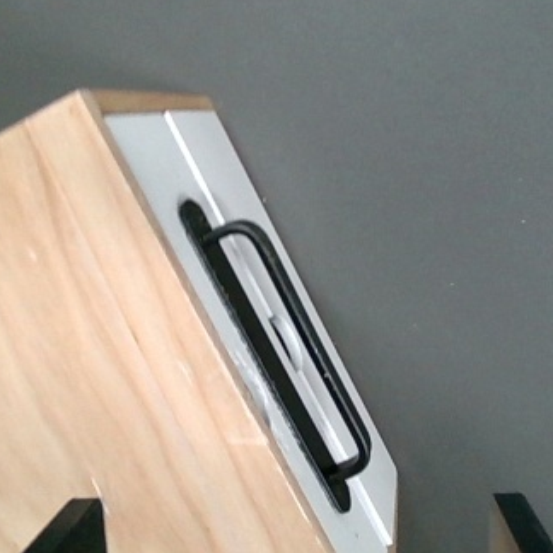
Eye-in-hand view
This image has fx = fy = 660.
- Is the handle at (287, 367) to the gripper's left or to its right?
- left
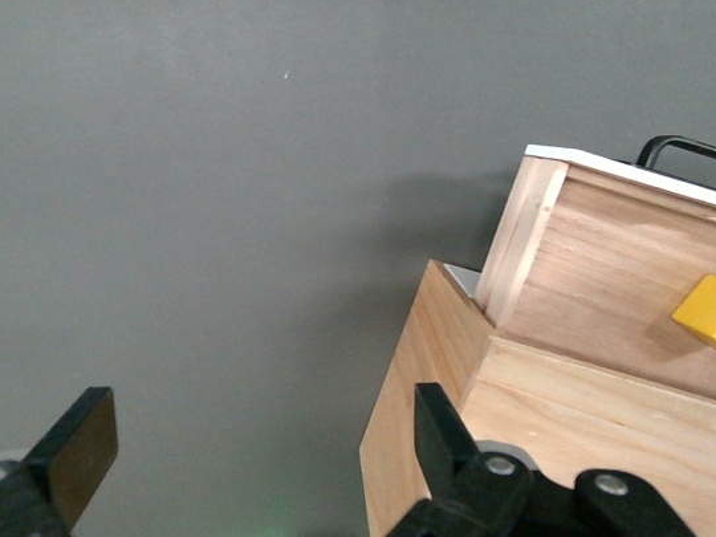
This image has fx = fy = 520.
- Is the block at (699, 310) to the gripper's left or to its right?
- right
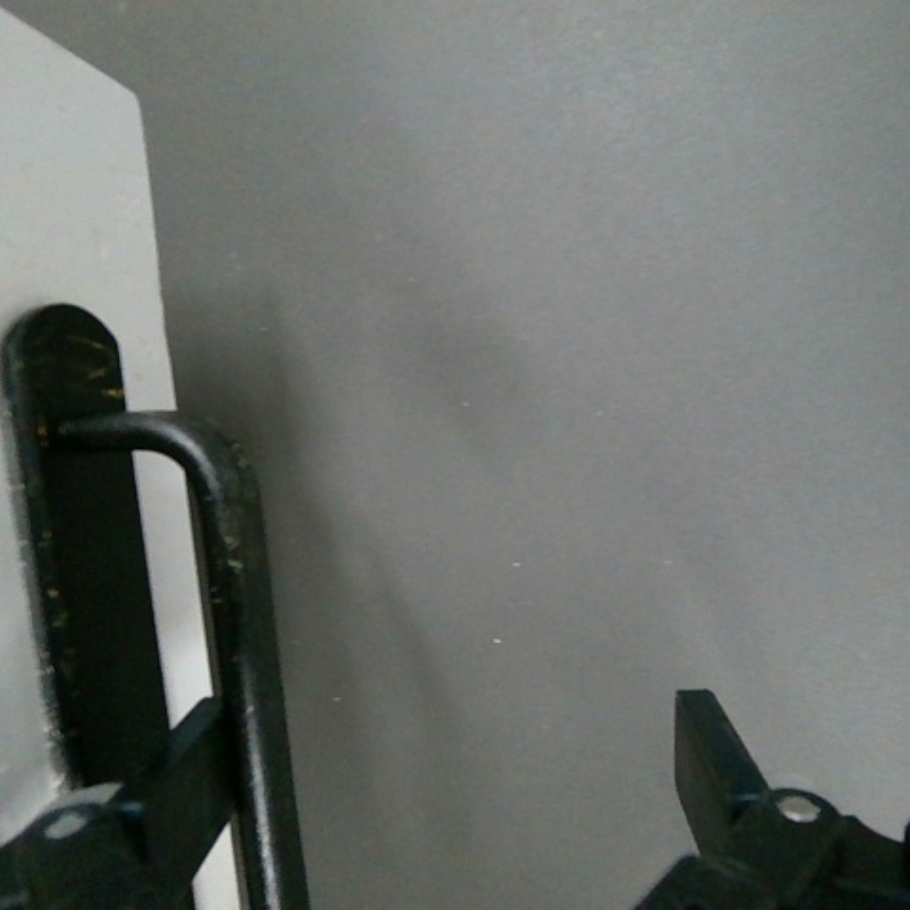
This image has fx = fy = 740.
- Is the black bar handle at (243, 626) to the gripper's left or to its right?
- left
